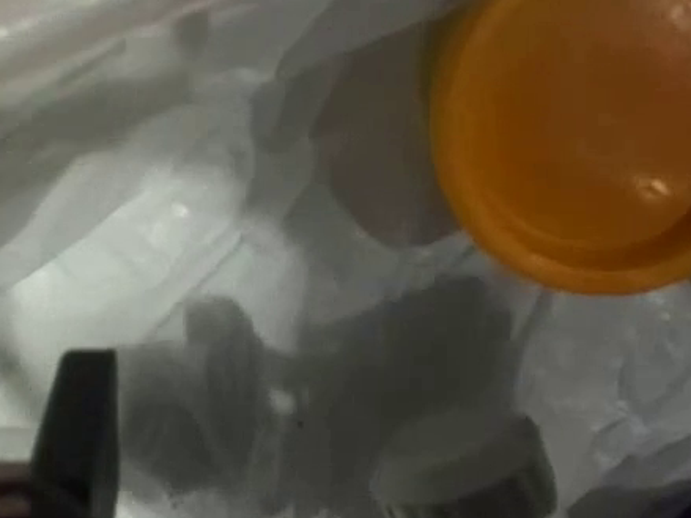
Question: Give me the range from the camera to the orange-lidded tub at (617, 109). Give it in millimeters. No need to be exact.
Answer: 164 mm

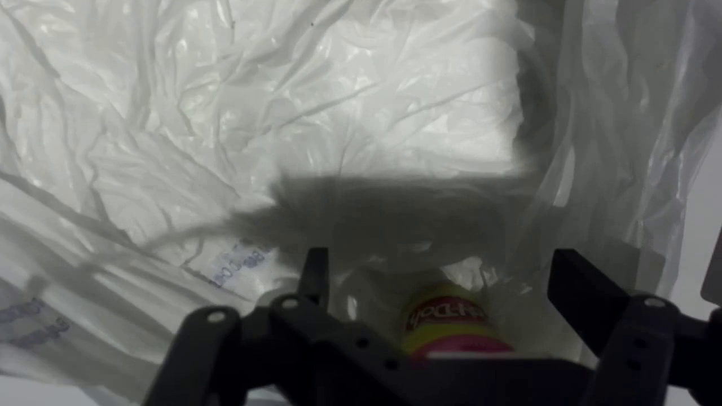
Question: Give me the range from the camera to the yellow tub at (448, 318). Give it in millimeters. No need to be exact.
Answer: 163 mm

